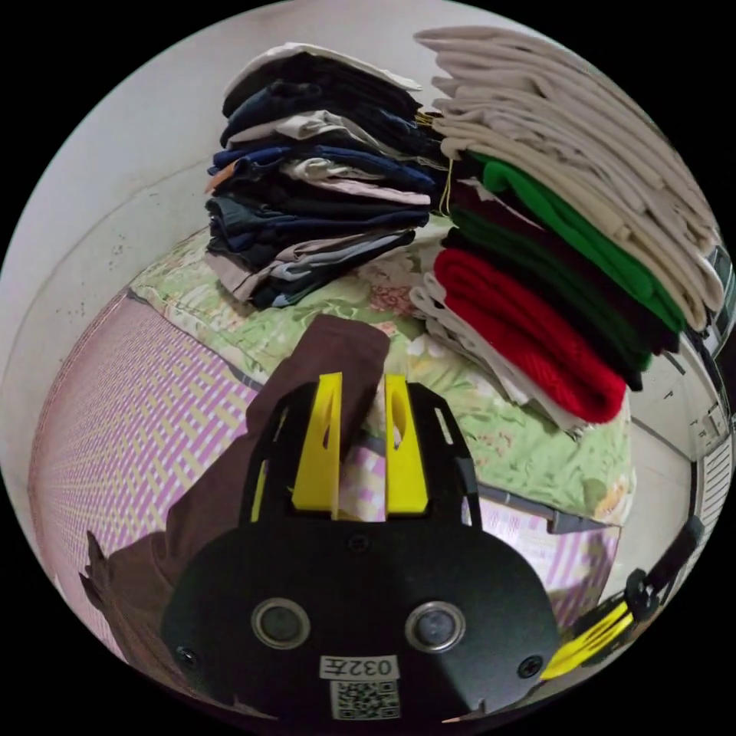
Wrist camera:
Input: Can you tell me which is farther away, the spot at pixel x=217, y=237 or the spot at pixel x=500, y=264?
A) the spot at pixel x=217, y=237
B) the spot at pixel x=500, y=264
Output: A
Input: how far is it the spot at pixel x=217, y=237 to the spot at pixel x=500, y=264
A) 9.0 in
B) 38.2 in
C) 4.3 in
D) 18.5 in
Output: D
